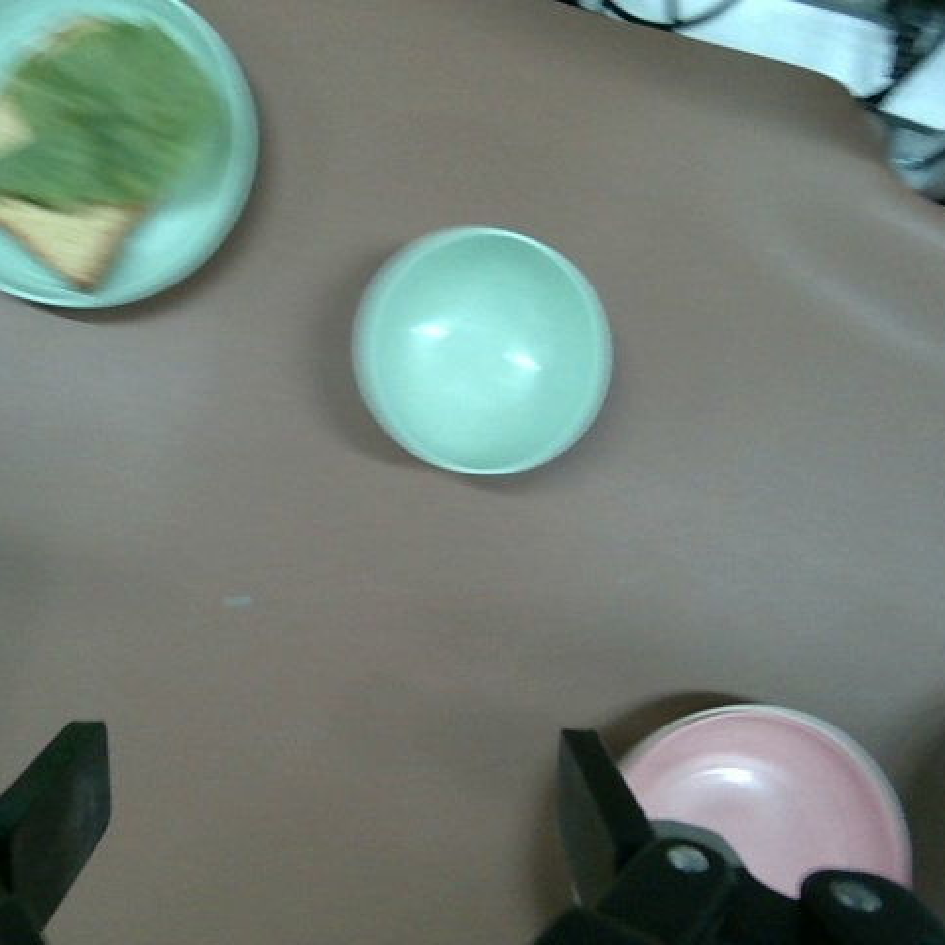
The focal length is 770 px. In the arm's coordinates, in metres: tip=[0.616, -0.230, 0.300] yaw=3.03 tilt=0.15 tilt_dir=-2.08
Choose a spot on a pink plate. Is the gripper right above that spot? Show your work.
Pink plate: pixel (768, 802)
Spot straight below the gripper: (339, 608)
Offset right in the picture ≈ 0.254 m
Offset up in the picture ≈ -0.121 m
Picture right, in the arm's axes = (cos(yaw), sin(yaw)) = (cos(3.03), sin(3.03)) = (-0.994, 0.111)
Picture up, in the arm's axes = (-sin(yaw), cos(yaw)) = (-0.111, -0.994)
Move = offset right * picture right + offset up * picture up = 0.254 * (-0.994, 0.111) + (-0.121) * (-0.111, -0.994) = (-0.239, 0.148) m
New position = tip + move = (0.616, -0.230) + (-0.239, 0.148) = (0.377, -0.082) m
Length of the move = sqrt((-0.239)^2 + 0.148^2) = 0.281 m
Lined up (within 0.02 m)? 0.281 >= 0.02, so no
